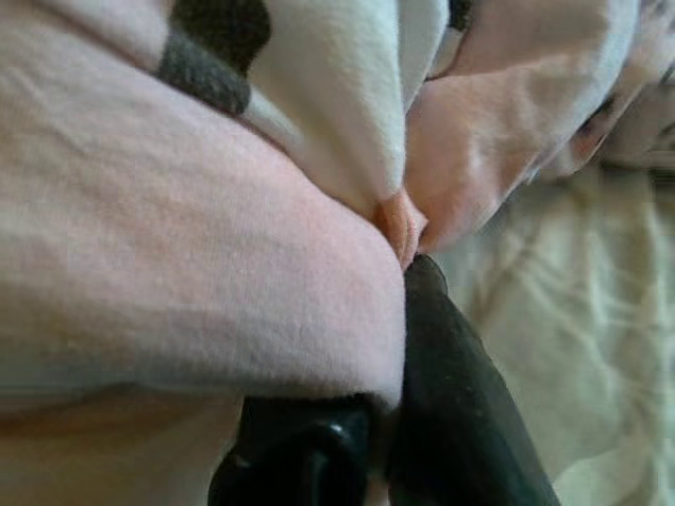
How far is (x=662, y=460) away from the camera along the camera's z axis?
150mm

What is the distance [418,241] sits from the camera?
0.259 feet

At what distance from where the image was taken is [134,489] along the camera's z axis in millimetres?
78

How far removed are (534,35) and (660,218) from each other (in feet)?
0.457

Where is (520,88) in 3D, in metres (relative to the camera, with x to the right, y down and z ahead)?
(0.033, -0.030, 0.075)

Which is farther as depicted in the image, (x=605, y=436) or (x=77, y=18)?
(x=605, y=436)

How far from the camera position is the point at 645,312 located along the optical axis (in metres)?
0.160

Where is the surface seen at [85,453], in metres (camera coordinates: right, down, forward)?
(-0.045, 0.036, 0.076)

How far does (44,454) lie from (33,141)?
5.4 cm

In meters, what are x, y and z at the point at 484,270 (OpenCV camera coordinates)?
(0.052, 0.006, 0.147)

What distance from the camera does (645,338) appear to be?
158 millimetres

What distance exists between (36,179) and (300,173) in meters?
0.040

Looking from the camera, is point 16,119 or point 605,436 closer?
point 16,119

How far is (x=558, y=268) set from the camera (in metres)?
0.155

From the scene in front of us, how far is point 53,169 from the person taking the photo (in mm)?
64

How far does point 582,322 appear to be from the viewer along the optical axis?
0.499 feet

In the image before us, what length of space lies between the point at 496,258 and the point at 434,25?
0.344 feet

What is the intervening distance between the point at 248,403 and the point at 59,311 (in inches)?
1.26

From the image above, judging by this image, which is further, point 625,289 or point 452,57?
point 625,289

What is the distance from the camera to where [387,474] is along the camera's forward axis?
0.062 m

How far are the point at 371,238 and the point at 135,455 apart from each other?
0.193ft
